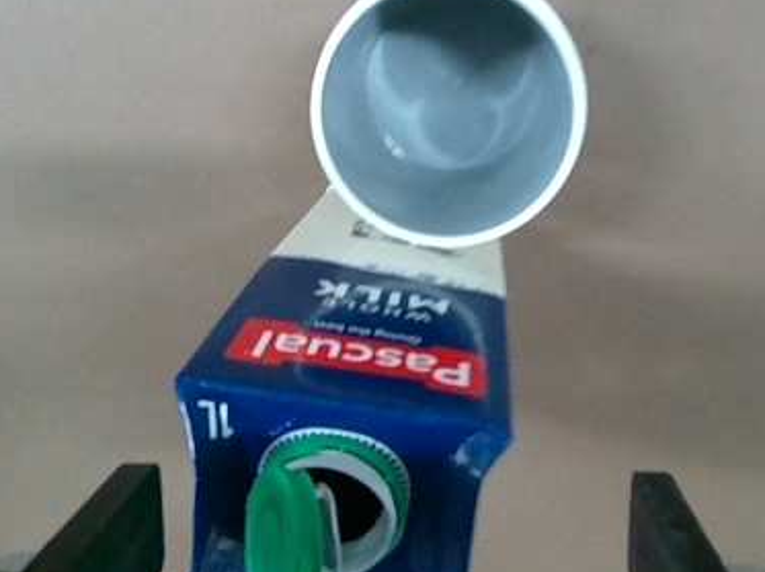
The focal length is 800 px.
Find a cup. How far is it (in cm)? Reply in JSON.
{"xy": [448, 103], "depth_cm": 32.8}
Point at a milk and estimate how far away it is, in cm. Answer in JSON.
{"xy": [351, 503], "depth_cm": 15.4}
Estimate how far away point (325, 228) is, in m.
0.250
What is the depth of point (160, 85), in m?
0.330
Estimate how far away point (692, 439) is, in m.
0.364
